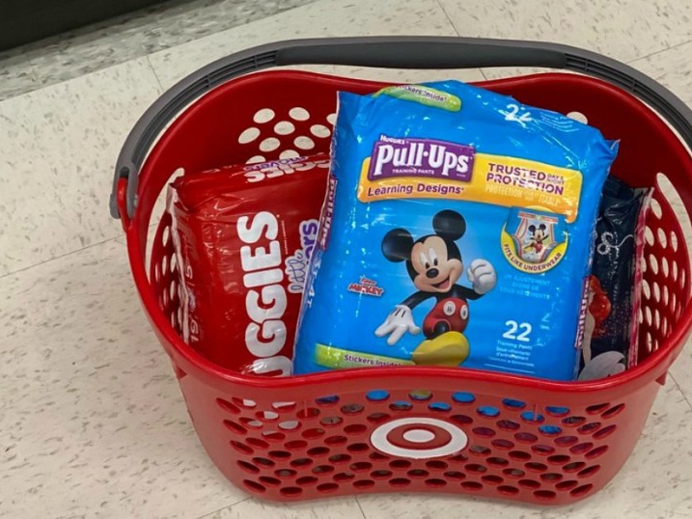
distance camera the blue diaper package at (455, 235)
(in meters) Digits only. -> 1.36
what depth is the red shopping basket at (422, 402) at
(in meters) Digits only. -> 1.33
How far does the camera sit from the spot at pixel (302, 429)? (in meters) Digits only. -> 1.36
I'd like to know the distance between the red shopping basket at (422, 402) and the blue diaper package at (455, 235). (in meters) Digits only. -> 0.13
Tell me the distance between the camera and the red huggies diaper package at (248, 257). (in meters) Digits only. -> 1.44
